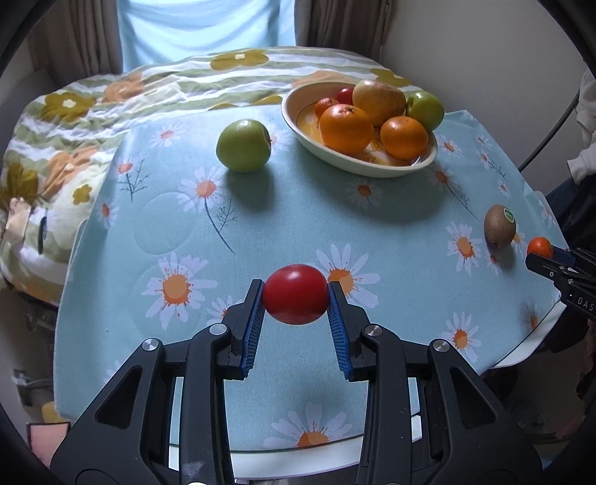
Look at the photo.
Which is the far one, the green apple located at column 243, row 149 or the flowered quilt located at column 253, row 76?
The flowered quilt.
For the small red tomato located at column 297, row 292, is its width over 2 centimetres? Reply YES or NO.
YES.
